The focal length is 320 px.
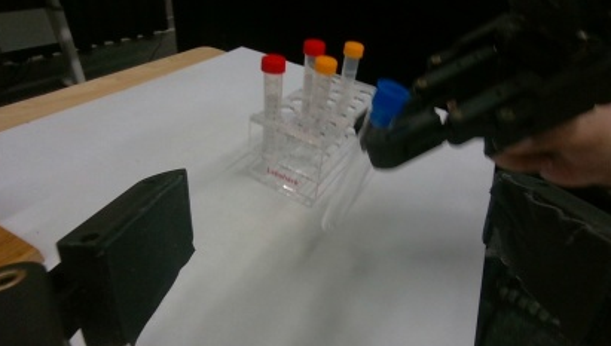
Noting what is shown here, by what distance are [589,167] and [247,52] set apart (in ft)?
1.89

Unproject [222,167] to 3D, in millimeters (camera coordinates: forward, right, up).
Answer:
(353, -91, 7)

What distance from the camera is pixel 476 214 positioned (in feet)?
1.12

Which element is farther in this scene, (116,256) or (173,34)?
(173,34)

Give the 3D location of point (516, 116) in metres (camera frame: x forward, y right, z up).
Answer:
(0.150, 0.099, 0.027)

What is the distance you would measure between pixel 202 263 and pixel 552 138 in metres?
0.25

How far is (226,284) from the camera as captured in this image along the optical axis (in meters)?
0.24

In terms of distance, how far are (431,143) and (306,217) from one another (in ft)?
0.54

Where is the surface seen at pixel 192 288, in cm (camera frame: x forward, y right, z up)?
(23.7, -8.3, -8.6)

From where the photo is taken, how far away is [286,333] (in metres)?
0.22

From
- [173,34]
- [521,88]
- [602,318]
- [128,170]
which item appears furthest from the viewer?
[173,34]

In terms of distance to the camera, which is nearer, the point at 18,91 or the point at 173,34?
the point at 18,91

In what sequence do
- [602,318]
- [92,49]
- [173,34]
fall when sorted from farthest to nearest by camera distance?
1. [173,34]
2. [92,49]
3. [602,318]

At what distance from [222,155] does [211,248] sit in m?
0.13

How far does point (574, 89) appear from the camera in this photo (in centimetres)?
14.9

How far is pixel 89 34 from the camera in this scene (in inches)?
76.91

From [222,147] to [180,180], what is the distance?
11.97 inches

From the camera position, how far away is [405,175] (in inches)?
15.00

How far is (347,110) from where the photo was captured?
1.132ft

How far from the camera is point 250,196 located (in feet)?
1.06

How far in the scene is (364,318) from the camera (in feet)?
0.77

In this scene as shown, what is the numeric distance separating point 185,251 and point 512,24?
0.21 metres

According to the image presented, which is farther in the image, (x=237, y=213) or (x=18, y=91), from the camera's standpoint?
(x=18, y=91)
